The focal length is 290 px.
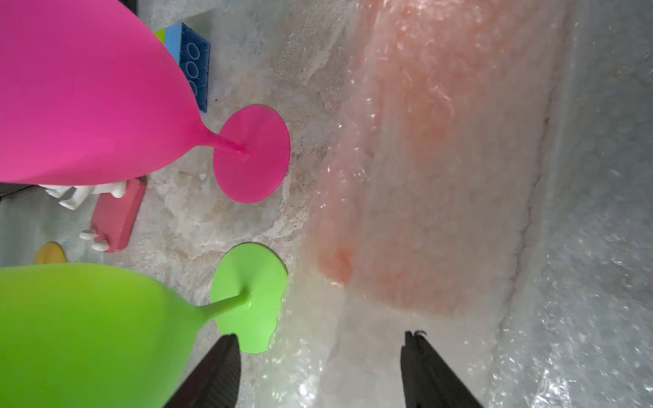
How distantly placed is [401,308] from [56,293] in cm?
15.8

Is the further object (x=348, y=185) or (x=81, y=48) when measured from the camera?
(x=348, y=185)

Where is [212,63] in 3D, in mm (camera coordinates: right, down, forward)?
(-102, -117, 245)

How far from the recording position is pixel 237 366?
0.338ft

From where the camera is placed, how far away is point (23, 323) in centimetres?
8.1

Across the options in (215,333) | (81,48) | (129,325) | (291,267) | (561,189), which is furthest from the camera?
(215,333)

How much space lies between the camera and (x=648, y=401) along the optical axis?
13.9 cm

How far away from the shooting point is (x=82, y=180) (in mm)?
113

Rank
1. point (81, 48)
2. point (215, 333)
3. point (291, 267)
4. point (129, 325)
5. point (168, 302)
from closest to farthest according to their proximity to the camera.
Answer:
point (81, 48), point (129, 325), point (168, 302), point (291, 267), point (215, 333)

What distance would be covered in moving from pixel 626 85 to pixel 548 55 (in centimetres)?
3.7

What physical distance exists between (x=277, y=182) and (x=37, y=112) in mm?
142

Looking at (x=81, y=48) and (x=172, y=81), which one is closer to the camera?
(x=81, y=48)

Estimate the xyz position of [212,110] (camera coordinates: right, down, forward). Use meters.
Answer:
(-0.100, -0.077, 0.242)

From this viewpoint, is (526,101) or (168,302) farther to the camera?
(526,101)

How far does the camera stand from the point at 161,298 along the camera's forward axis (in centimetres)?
12.9

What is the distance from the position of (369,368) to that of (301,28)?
22.5cm

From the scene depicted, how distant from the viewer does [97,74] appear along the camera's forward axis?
91mm

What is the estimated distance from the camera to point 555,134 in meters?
0.16

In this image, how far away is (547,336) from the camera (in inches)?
5.98

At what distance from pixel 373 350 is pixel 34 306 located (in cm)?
15.8

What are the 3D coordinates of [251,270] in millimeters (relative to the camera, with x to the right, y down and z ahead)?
(-56, 46, 215)

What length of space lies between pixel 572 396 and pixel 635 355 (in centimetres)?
3.2

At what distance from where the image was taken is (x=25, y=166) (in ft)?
0.29
